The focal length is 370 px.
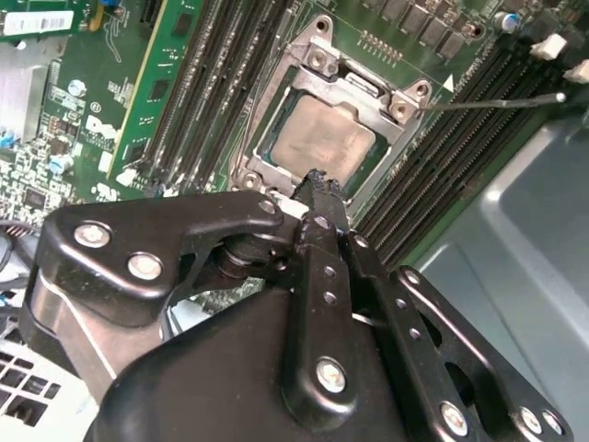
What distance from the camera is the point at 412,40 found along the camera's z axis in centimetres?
16.3

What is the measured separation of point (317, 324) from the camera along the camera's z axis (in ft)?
0.235

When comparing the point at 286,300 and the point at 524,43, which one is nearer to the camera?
the point at 286,300

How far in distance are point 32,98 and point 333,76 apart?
14.7cm

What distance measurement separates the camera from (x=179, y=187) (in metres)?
0.195

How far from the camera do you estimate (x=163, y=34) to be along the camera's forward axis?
140 mm

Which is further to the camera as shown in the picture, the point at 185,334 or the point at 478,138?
the point at 478,138

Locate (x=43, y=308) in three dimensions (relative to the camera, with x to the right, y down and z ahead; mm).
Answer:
(-47, 17, 68)

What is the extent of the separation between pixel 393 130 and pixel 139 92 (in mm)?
116

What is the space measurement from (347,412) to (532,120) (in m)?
0.182

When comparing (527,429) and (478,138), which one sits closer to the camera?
(527,429)

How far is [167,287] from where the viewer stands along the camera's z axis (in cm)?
6.8

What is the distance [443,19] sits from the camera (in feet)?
0.518

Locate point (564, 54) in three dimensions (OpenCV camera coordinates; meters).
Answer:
(0.112, -0.068, 0.148)

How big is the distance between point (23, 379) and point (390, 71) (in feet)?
0.907

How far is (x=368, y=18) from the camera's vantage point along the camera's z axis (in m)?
0.160

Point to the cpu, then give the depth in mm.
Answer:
(321,138), 181 mm

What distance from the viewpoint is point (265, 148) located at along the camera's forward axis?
0.189 metres
